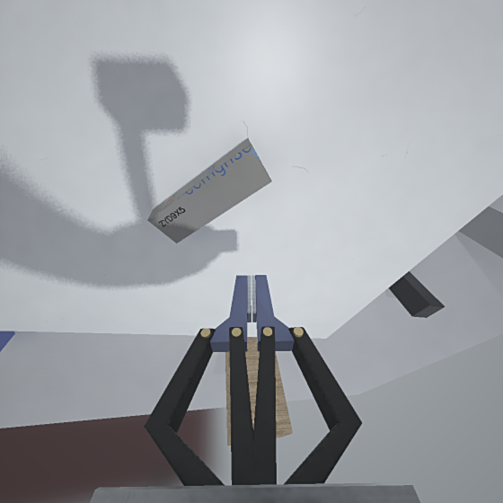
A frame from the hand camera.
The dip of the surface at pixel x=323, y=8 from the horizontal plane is 0°.
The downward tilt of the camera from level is 48°.
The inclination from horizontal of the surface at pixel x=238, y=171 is 0°.
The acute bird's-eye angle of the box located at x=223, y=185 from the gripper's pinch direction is 31°.
